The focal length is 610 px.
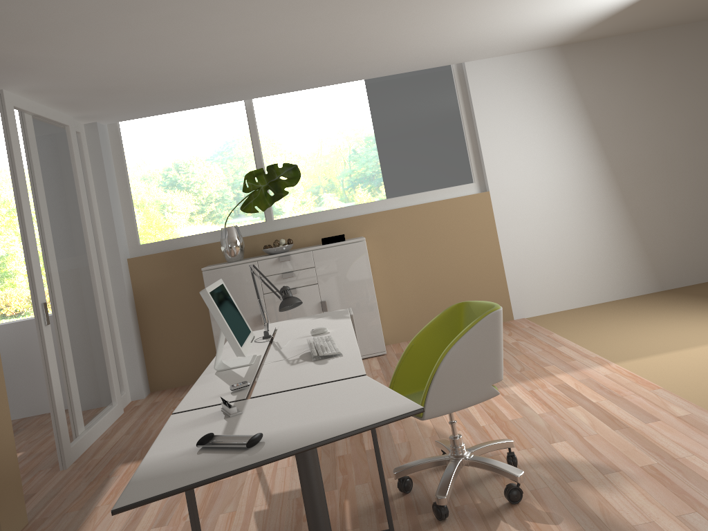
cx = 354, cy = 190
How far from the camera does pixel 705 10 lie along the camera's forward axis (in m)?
5.82

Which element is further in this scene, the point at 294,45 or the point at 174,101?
the point at 174,101

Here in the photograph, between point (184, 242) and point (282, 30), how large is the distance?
2.78 meters

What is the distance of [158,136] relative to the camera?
19.9 ft

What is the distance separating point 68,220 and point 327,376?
3250mm

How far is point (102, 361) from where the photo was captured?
509 centimetres

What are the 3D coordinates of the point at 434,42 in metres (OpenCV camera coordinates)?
(0.68, -1.24, 5.11)

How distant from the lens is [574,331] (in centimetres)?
523

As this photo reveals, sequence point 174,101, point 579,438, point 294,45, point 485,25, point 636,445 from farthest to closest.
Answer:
point 174,101
point 485,25
point 294,45
point 579,438
point 636,445

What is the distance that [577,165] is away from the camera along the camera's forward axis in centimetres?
615

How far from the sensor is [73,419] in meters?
4.38

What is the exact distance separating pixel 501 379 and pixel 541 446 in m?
0.64

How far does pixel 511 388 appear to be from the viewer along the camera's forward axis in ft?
13.3

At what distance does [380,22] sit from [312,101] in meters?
2.00

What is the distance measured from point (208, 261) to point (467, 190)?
267cm

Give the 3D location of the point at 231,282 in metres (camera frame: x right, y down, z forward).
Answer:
(-1.11, 0.84, 5.55)

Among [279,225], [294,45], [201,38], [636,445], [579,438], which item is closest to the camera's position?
[636,445]

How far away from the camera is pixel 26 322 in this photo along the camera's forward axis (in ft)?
19.1

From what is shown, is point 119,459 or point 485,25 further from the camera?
point 485,25

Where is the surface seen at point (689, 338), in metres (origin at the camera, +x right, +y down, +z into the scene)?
(2.45, 1.08, 4.45)

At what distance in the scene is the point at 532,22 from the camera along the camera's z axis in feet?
16.6

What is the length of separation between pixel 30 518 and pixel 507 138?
4.92 metres

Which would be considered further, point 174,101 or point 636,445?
point 174,101
